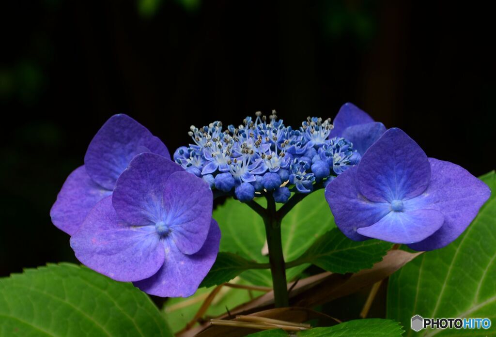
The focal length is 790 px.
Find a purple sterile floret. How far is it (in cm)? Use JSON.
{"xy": [404, 195], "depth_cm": 21.4}
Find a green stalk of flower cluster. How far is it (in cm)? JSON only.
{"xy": [277, 241], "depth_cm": 22.4}
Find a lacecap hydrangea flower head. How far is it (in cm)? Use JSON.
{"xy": [247, 165], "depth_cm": 21.6}
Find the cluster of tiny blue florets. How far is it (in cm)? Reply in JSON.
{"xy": [266, 157], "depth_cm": 21.3}
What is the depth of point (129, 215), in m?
0.212
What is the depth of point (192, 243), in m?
0.204
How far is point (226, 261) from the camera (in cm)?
22.7
